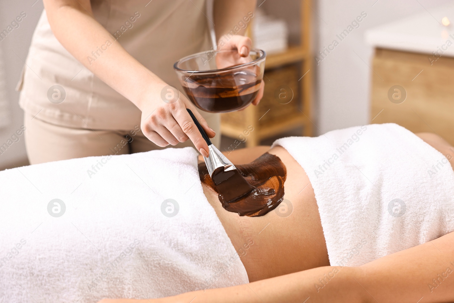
Query: What is the true 3D distance from the spot at column 393, row 238 to the glass bowl at column 221, row 78? Give it in inches. Roughly is fine. Just the number.
Result: 15
Query: I need the actual distance from the spot at column 234, row 8 to the spot at column 220, row 241, not the on-screen one. Give it in inches. Roughly is fine. Just the number.
Result: 21
Query: I want to know how far the spot at column 393, row 238 is from the camera. Give it in inches. Roughly is fine. Just the number.
Result: 35
